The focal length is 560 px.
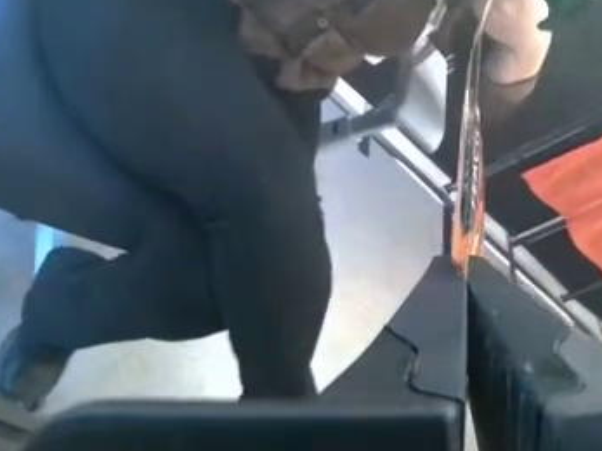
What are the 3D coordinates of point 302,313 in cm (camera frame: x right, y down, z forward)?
(0.5, 10.1, 66.8)

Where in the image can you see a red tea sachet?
(467,143)

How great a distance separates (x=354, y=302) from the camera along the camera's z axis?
1745 mm

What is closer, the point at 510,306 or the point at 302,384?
the point at 510,306

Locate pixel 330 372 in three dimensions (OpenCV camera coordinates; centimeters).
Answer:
(8.5, 39.1, 154.2)

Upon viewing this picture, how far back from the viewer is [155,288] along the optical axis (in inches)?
27.92

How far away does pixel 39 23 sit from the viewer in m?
0.628

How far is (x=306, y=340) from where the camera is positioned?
27.17 inches

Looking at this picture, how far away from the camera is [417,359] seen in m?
0.065

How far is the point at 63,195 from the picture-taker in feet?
2.126

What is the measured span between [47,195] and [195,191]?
16.3 cm

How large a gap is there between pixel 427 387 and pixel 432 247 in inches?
89.06

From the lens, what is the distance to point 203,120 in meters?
0.579

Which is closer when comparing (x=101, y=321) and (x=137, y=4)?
(x=137, y=4)

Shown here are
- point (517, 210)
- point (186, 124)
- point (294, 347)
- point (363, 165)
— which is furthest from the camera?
point (517, 210)

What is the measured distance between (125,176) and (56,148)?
0.072 metres

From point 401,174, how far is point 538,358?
2.351 meters

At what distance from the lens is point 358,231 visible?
1.936m
